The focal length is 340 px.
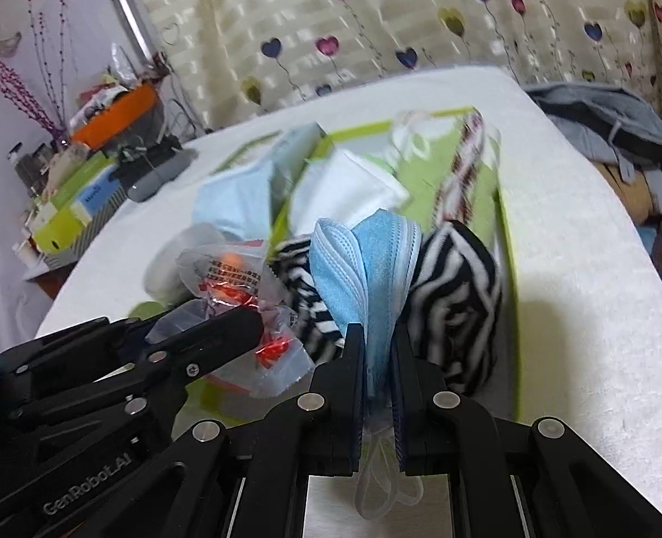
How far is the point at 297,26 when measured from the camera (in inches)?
23.32

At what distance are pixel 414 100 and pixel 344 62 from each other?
0.357 meters

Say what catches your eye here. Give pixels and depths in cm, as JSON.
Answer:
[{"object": "blue face mask", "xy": [370, 277], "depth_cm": 11.9}, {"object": "striped cloth", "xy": [452, 299], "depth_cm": 11.7}]

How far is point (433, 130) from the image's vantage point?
15.9 centimetres

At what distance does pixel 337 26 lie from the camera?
23.69 inches

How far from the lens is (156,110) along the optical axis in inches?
33.21

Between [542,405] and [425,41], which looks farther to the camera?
[425,41]

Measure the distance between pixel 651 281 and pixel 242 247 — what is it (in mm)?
224

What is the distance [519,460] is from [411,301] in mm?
67

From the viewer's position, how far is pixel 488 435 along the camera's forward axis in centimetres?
6.2

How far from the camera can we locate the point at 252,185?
248 mm

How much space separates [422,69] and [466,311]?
0.656m

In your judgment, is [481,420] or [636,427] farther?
[636,427]

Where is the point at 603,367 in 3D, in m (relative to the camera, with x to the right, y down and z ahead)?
(0.126, 0.050, 0.117)

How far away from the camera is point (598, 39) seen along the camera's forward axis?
43.6 cm

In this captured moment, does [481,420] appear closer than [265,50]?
Yes

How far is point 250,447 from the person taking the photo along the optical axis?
71mm

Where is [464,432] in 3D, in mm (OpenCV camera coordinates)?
(28, 37, 65)
